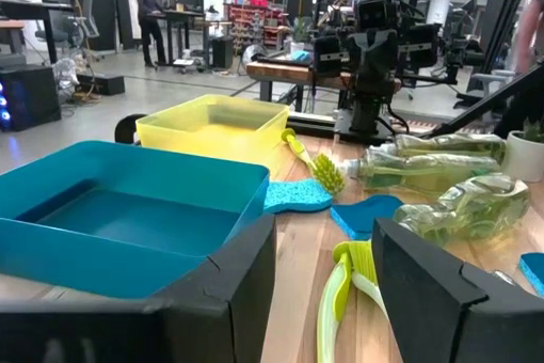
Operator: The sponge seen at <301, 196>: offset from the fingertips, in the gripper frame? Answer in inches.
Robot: Left by 0.4 in, then down by 5.1 in, then forward by 12.9 in.
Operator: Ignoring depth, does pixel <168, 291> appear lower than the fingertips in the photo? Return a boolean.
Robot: True.
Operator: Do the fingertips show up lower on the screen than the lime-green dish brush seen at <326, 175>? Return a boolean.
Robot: True.
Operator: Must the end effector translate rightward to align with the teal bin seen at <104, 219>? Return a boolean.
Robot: False
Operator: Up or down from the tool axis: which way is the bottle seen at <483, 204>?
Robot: Down.
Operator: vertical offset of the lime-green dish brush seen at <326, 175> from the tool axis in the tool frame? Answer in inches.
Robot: Down by 4.4 in.
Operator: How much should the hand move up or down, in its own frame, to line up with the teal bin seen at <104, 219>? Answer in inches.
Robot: Down by 5.2 in.
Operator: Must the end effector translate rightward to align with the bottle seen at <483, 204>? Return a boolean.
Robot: True
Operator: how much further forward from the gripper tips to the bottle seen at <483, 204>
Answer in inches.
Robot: 10.9 in.
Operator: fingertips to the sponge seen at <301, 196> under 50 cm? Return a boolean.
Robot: True
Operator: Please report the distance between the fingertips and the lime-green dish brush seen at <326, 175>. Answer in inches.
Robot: 14.8 in.
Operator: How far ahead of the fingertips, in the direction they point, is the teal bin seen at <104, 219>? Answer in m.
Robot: 0.264 m.
